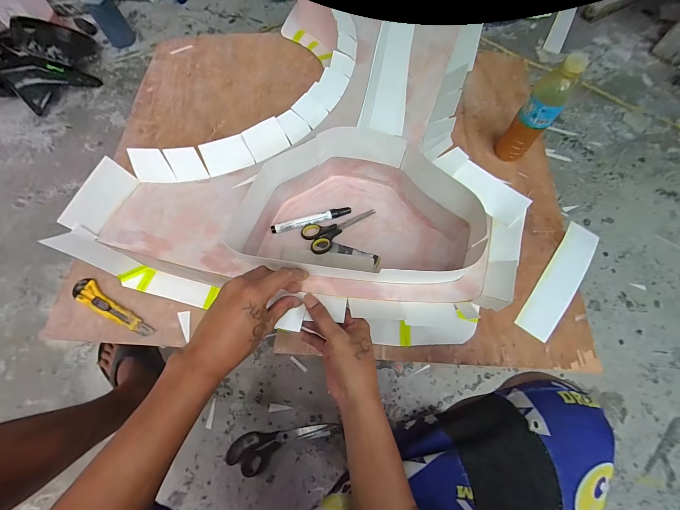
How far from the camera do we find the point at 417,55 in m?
0.581

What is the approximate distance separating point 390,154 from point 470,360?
36.9cm

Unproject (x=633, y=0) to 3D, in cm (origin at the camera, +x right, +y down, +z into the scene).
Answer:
(121.8, -105.2, 123.1)

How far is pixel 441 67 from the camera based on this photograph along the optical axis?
57.1cm

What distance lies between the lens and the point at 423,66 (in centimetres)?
57.1

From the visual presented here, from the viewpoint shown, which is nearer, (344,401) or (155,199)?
(344,401)

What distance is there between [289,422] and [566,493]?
1.803ft

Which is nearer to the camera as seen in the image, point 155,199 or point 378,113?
point 155,199

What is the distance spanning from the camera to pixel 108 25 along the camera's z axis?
1.092 m

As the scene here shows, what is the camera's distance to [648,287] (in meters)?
0.806

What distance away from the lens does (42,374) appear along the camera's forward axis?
711 millimetres

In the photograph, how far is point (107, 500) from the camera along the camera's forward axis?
0.757 ft

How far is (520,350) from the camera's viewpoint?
0.505 metres

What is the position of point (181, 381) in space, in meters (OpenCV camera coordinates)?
(-0.151, 0.120, 0.283)

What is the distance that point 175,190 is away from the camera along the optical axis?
459 millimetres

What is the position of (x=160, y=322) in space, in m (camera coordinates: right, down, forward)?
(-0.313, 0.118, 0.519)

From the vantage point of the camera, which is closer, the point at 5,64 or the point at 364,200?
the point at 364,200

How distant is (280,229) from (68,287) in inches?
15.61

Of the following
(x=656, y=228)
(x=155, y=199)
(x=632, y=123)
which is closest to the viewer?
(x=155, y=199)

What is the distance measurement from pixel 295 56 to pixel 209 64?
0.709 feet

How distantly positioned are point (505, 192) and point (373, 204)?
0.215 meters

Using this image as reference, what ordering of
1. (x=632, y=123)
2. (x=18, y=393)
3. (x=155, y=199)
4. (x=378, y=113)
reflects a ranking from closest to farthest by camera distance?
(x=155, y=199) → (x=378, y=113) → (x=18, y=393) → (x=632, y=123)

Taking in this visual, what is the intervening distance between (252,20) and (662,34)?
1.583m
